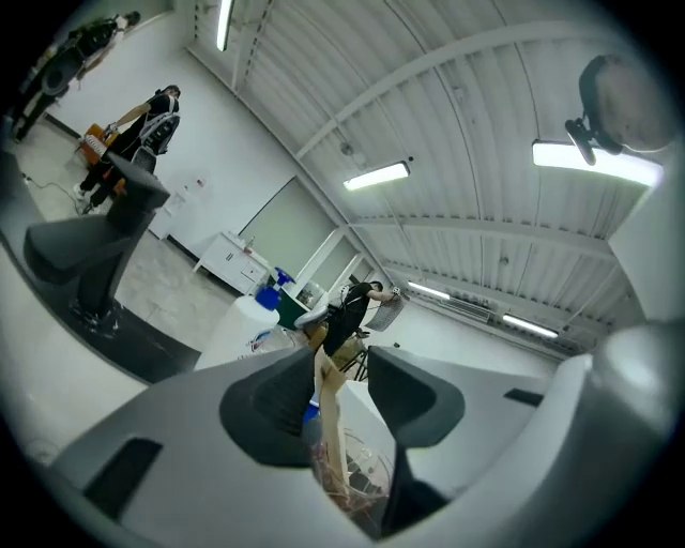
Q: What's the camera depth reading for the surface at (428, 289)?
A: Roughly 3.52 m.
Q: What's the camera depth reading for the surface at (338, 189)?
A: Roughly 3.08 m.
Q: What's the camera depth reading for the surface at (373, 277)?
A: Roughly 4.73 m.
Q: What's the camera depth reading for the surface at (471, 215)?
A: Roughly 1.72 m.
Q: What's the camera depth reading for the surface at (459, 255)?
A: Roughly 2.45 m.
